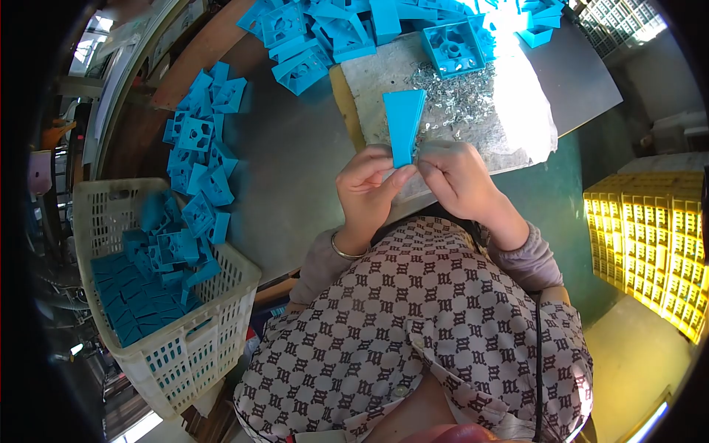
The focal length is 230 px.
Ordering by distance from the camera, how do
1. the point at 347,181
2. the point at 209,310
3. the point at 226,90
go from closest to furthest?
the point at 347,181, the point at 209,310, the point at 226,90

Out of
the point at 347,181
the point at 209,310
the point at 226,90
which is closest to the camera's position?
the point at 347,181

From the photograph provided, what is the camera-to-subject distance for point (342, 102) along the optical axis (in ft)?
1.226

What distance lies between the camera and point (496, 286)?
0.213 meters

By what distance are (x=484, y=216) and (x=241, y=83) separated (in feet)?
1.959

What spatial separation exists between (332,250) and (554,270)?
337 millimetres

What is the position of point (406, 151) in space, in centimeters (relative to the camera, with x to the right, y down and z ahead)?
(3.5, -6.8, 23.7)

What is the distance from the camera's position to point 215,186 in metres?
0.443

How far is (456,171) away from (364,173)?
0.103 m

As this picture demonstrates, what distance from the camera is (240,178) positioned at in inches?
18.75

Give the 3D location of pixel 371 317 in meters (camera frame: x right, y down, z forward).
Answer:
(-0.002, 0.112, 0.231)

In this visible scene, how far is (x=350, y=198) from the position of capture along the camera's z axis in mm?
268

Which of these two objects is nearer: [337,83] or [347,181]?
[347,181]

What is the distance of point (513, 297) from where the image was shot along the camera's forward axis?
203mm

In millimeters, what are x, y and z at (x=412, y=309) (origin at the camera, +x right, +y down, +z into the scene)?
(42, 101, 228)

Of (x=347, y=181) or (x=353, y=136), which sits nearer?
(x=347, y=181)

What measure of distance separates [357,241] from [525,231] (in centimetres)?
22.9

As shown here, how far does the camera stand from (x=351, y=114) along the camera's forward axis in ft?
1.218

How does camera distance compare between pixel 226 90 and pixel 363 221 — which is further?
pixel 226 90

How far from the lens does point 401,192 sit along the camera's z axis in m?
0.382

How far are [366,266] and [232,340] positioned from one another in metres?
0.476

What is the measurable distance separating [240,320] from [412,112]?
0.569m

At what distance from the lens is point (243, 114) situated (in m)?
0.459
